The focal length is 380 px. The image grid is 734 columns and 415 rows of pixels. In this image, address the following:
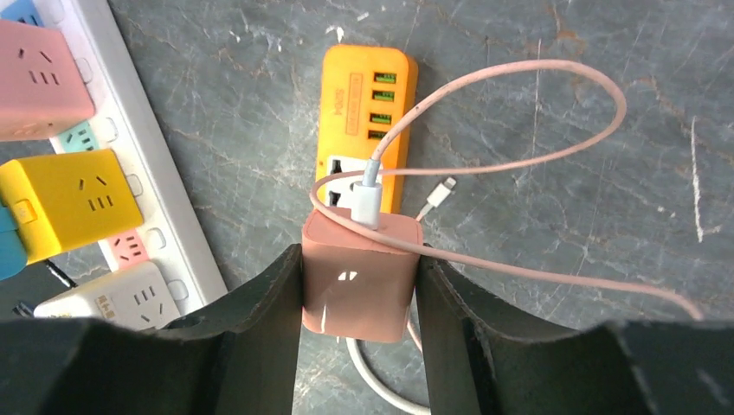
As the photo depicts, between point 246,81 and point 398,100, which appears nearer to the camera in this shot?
point 398,100

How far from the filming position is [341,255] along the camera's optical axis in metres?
0.127

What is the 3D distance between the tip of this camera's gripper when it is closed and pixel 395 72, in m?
0.104

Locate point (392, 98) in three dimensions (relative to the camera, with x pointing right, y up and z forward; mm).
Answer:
(15, 60, 205)

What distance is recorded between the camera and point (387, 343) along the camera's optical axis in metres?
0.280

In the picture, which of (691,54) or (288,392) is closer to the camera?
(288,392)

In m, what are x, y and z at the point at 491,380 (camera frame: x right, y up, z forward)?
(0.021, -0.028, 0.061)

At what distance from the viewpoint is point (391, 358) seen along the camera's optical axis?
28.2 centimetres

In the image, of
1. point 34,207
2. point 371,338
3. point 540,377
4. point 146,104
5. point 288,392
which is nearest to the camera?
point 540,377

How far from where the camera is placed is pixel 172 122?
0.282m

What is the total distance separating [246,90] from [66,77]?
0.116m

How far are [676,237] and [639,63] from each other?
100 mm

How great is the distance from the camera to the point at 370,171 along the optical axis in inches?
5.01

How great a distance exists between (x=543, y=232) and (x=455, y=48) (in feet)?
0.401

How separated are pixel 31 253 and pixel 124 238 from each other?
0.062 meters

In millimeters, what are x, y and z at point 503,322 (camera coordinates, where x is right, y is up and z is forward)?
(27, -23, 74)

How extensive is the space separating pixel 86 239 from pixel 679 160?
350 mm

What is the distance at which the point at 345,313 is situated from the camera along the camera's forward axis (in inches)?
5.36

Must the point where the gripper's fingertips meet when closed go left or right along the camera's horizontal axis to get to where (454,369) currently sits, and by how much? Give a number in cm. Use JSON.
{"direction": "right", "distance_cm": 2.1}

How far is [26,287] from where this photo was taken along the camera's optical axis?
1.223 feet

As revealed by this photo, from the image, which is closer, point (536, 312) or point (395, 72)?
point (395, 72)

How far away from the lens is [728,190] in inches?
7.83

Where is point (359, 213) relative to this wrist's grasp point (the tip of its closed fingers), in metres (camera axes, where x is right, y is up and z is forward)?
(0.000, 0.015, -0.018)

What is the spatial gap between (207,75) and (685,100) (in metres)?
0.290

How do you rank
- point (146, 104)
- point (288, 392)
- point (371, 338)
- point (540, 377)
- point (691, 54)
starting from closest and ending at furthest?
point (540, 377) → point (288, 392) → point (371, 338) → point (691, 54) → point (146, 104)

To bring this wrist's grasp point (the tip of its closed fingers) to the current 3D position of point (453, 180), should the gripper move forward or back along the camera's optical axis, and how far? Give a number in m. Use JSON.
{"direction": "forward", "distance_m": 0.087}

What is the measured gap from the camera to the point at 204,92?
0.878ft
